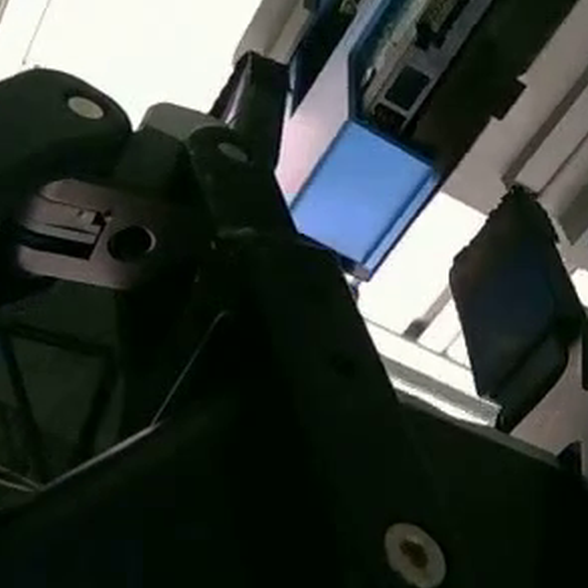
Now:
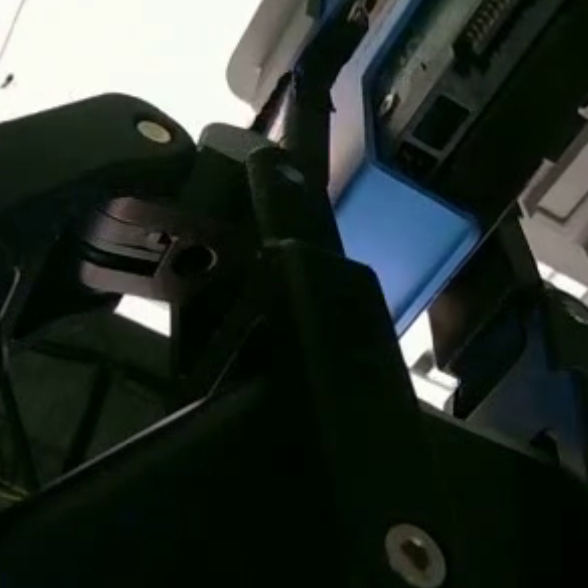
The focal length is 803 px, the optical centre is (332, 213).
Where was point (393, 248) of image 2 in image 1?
[367, 194]
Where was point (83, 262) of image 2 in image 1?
on the gripper
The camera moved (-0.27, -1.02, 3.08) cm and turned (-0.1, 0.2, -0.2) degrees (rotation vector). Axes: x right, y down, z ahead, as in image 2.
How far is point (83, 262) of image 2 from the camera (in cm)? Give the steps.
Match in image 1: it moves with the camera, so can't triangulate
Depth ≈ 10.4 cm
